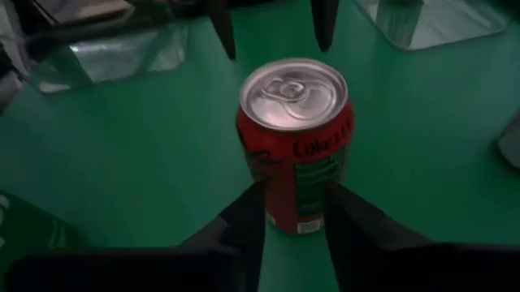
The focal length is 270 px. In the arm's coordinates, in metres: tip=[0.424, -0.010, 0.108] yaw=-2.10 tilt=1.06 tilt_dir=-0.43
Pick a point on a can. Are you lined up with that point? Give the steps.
Can: at (296, 146)
Going straight down, the gripper lands at: (302, 267)
Offset right in the image ≈ 0.006 m, after correcting for the viewing angle (in raw pixels, the point is left of the landing spot)
Offset up in the image ≈ 0.024 m
Image right, in the arm's axes = (cos(yaw), sin(yaw)) = (cos(-2.10), sin(-2.10)) = (-0.505, -0.863)
Image up, in the arm's axes = (-sin(yaw), cos(yaw)) = (0.863, -0.505)
Move = offset right × image right + offset up × image up = 0.006 × (-0.505, -0.863) + 0.024 × (0.863, -0.505) = (0.018, -0.017) m
Goal = tip + move = (0.424, -0.010) + (0.018, -0.017) = (0.442, -0.027) m
Distance to move = √(0.018² + (-0.017)²) = 0.025 m
Lined up (within 0.02 m)? 0.025 ≥ 0.02, so no
